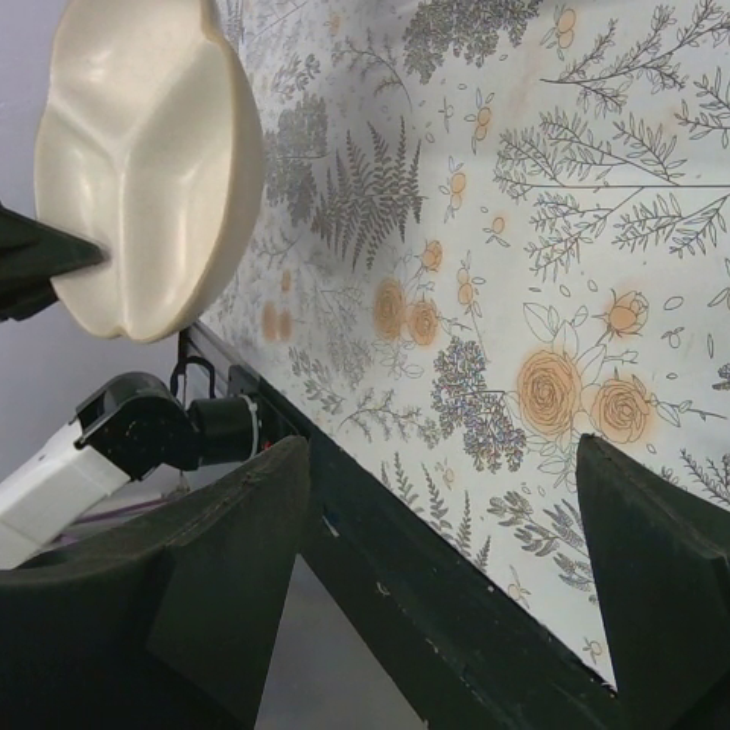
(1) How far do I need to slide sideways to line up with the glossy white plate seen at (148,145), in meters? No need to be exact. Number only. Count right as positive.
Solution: -0.16
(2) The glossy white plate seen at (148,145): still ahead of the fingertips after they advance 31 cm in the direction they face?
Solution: No
